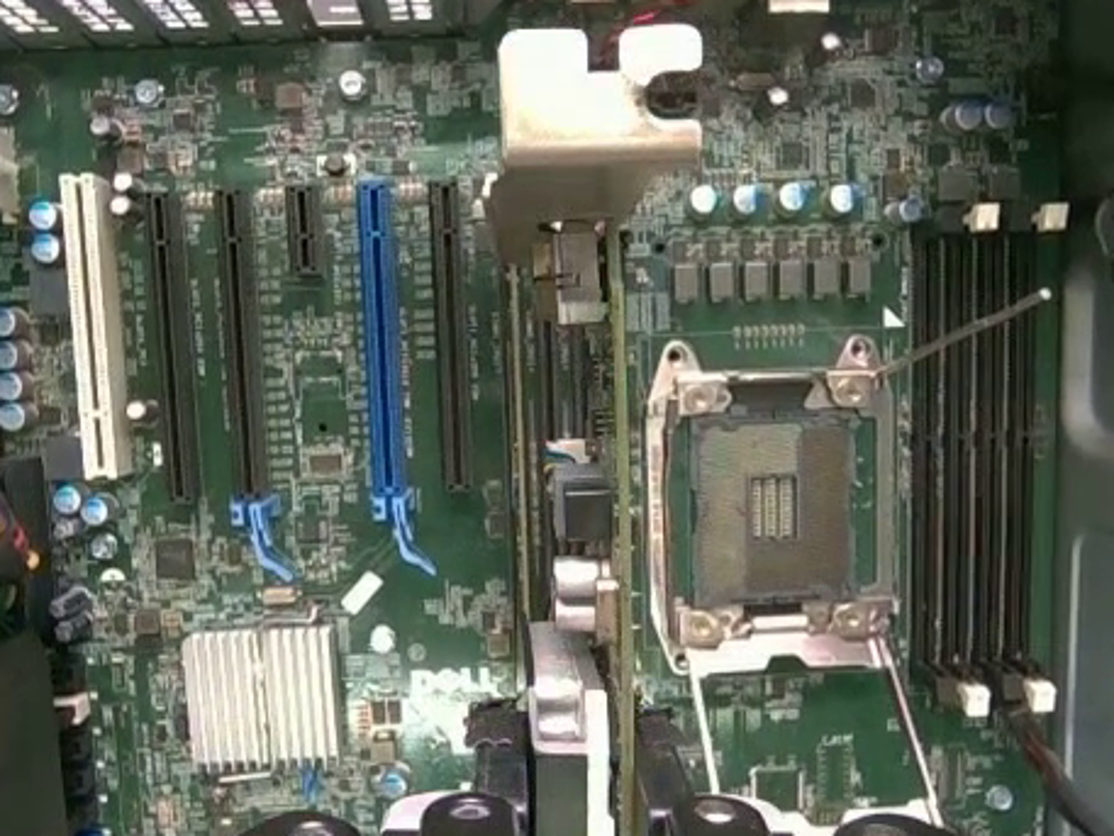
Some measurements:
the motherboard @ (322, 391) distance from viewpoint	28.5 cm
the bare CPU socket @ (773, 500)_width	7.7 cm
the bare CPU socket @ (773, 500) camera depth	29.3 cm
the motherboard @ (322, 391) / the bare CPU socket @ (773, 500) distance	14.0 cm
